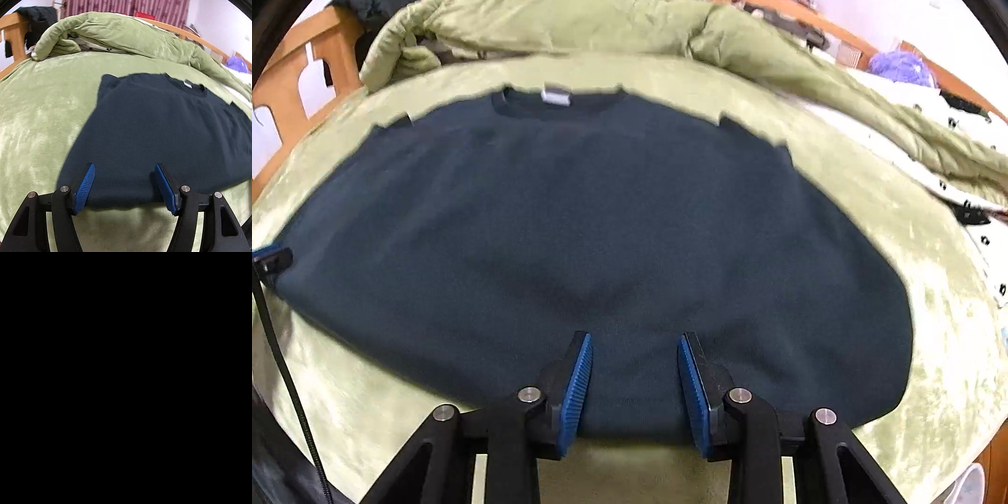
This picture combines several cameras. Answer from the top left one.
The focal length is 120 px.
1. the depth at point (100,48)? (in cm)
52.3 centimeters.
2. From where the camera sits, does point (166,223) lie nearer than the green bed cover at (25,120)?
Yes.
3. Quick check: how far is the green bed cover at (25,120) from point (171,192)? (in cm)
27.0 centimeters.
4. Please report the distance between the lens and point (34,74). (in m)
0.330 meters.
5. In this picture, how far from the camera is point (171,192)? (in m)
0.068 meters.
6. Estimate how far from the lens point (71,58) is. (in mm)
446 millimeters.
